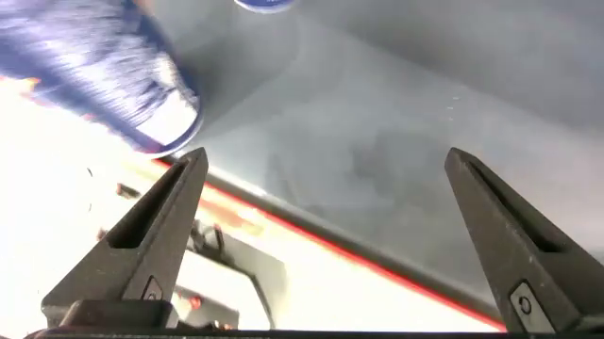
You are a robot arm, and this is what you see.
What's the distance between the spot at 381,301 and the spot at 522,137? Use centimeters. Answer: 15.2 centimetres.
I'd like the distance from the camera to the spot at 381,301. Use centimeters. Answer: 20.7 centimetres.
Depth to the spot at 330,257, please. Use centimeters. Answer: 19.6 centimetres.
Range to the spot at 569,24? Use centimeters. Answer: 24.2 centimetres.
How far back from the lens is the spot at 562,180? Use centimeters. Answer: 21.3 centimetres.
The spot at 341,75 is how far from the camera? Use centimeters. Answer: 22.4 centimetres.
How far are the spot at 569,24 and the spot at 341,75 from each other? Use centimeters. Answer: 18.5 centimetres.
